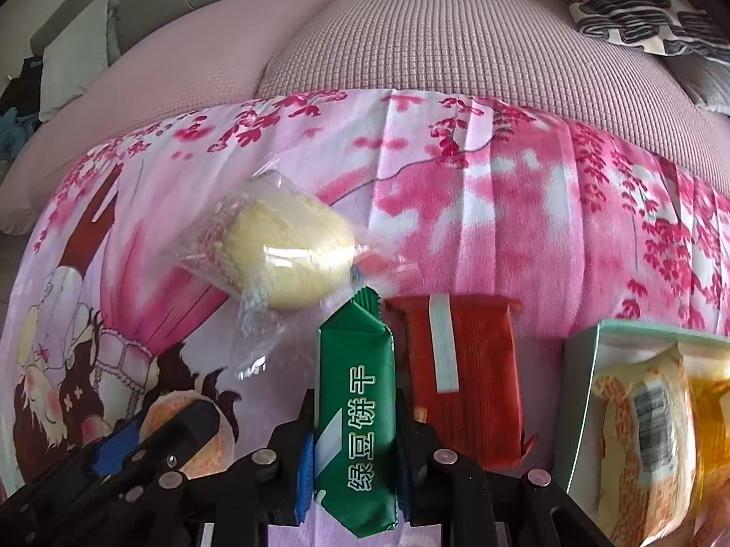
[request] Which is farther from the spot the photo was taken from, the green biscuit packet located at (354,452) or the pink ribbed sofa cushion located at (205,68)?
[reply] The pink ribbed sofa cushion
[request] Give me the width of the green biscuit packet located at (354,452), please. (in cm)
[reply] About 2.5 centimetres
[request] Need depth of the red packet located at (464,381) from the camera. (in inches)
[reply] About 4.0 inches
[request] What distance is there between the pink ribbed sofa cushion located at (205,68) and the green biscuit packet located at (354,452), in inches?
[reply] About 17.1 inches
